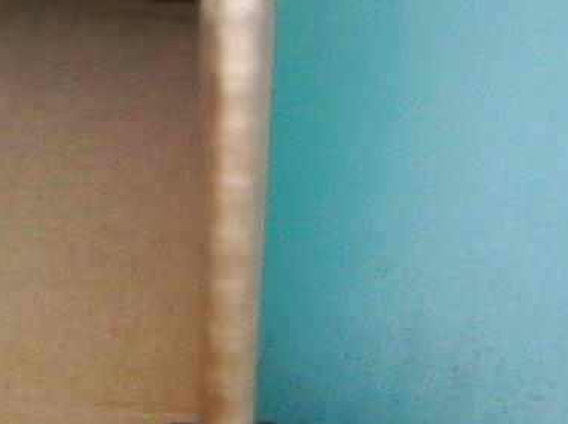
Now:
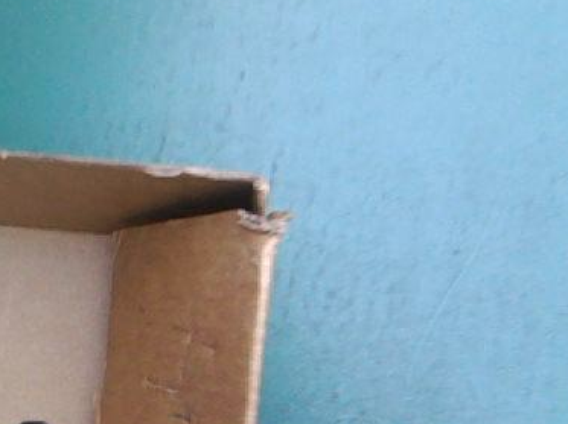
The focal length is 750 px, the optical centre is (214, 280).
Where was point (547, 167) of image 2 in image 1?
[465, 343]
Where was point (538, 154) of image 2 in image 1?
[459, 332]
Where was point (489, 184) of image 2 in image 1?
[419, 352]
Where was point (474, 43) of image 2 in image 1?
[415, 250]
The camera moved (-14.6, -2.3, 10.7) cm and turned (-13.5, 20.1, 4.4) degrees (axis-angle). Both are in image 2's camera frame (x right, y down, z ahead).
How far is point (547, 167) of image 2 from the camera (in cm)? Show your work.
Same point in image 1: (465, 343)
Lens distortion: small
Without the rotation = (465, 343) rotated by (13.5, -20.1, -4.4) degrees = (190, 156)
Shift in x = 190 - 547 = -357 px
Pixels from centre = 190 - 214 = -24 px
Depth = (focal length × move right - pixels from centre × move ahead) / shift = (750 × (-14.6) - (-24) × 10.7) / (-357) = (-10950 - (-256.8)) / (-357) = -10693.2 / (-357) = 30.0 cm
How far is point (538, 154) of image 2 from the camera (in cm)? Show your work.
Same point in image 1: (459, 332)
Lens distortion: small
Without the rotation = (459, 332) rotated by (13.5, -20.1, -4.4) degrees = (185, 146)
Shift in x = 185 - 538 = -353 px
Pixels from centre = 185 - 214 = -29 px
Depth = (focal length × move right - pixels from centre × move ahead) / shift = (750 × (-14.6) - (-29) × 10.7) / (-353) = (-10950 - (-310.3)) / (-353) = -10639.7 / (-353) = 30.1 cm
